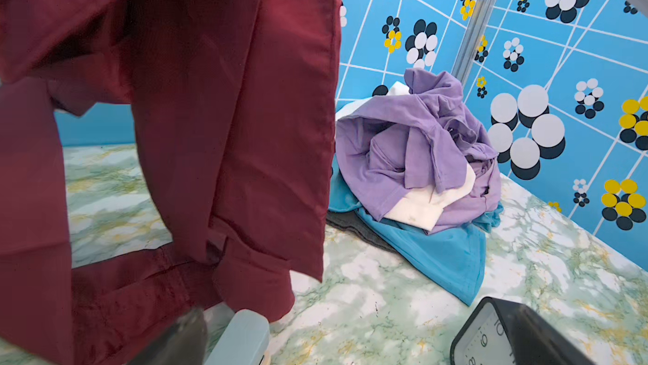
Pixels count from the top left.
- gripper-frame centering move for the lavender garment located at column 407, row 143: right 93 mm, down 142 mm
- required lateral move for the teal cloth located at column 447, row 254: right
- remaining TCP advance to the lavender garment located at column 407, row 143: 403 mm
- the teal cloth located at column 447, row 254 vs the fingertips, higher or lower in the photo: higher
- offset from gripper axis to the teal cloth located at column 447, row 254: right 145 mm, down 266 mm
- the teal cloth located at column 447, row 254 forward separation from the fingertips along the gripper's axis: 292 mm
